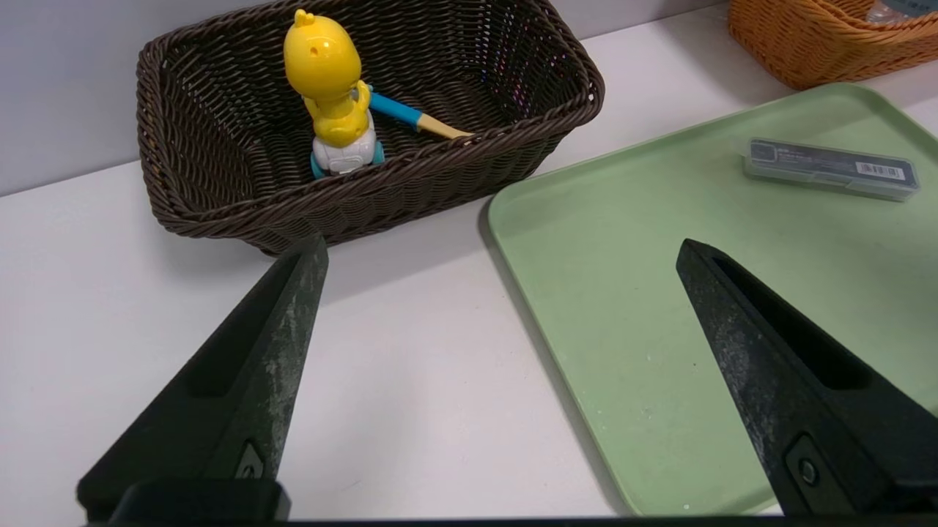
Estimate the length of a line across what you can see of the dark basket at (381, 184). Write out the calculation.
Actual span ≈ 30.4 cm
Opposite edges: (139, 155), (595, 66)
Span in pixels = √((595 − 139)² + (155 − 66)²) = 465 px
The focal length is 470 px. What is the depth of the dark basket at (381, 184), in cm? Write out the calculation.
Distance from the camera = focal length × actual span ÷ span in pixels = 470 × 30.4 ÷ 465 = 30.7 cm
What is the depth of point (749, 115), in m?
0.420
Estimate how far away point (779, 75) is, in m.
0.452
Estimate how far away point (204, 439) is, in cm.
6.5
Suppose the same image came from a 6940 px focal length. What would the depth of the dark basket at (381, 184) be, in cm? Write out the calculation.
Distance from the camera = focal length × actual span ÷ span in pixels = 6940 × 30.4 ÷ 465 = 453.7 cm
